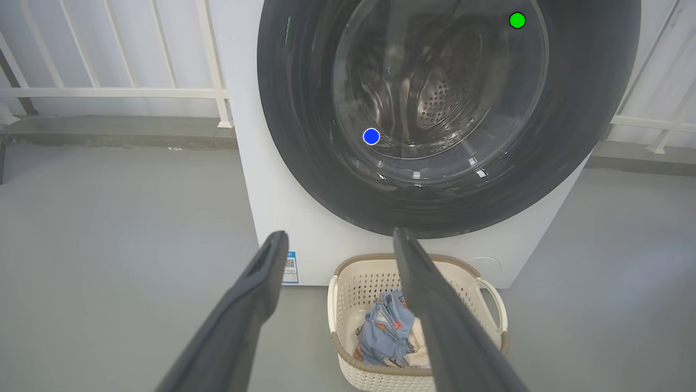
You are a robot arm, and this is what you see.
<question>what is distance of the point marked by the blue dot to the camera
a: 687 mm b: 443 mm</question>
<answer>b: 443 mm</answer>
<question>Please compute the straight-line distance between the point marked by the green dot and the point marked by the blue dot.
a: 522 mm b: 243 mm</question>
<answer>b: 243 mm</answer>
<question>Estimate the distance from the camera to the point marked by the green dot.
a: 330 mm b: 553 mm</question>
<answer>a: 330 mm</answer>
